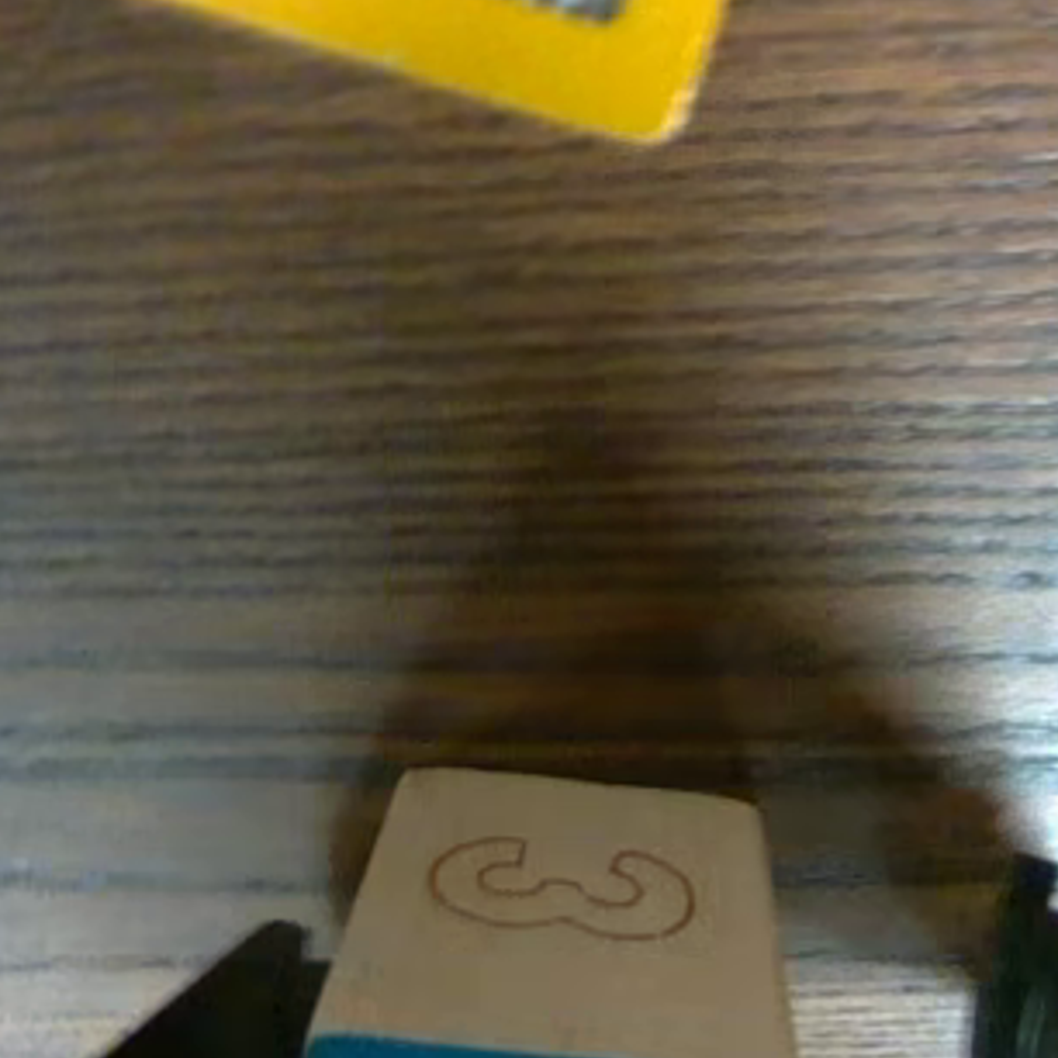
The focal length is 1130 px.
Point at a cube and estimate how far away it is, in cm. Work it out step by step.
Pixel: (548, 1045)
Edges: (326, 987), (783, 987)
Size in the image = 783 − 326 = 457 px
Real size ≈ 2.9 cm
Depth = focal length × real size ÷ size in the image = 1130 × 2.9 ÷ 457 = 7.2 cm
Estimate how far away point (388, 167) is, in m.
0.076
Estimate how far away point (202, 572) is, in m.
0.088
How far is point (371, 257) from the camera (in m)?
0.079
